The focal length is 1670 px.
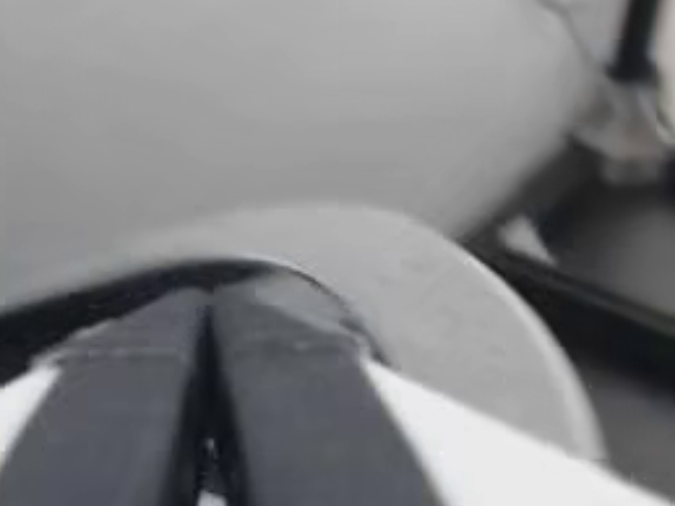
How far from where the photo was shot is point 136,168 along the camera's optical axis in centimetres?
56.1

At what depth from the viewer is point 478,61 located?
2.475ft

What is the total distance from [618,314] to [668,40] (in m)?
0.219

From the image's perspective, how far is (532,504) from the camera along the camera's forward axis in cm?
7.6

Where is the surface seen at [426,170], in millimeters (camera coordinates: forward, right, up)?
(751, 39, 37)

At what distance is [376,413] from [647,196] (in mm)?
815

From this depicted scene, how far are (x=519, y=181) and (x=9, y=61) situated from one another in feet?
1.342

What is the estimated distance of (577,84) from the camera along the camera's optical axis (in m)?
0.867

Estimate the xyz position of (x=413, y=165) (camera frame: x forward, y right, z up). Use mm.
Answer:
(739, 33, 39)

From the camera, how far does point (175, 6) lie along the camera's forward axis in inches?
21.43

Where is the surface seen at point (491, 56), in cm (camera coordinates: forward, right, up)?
(76.6, 7.0, 9.0)

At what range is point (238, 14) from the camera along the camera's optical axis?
578mm

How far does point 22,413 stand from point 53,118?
43.3cm

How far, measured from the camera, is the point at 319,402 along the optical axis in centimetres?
9.1

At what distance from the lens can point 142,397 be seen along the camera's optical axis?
0.092 metres

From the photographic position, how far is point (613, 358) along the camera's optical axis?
0.771m
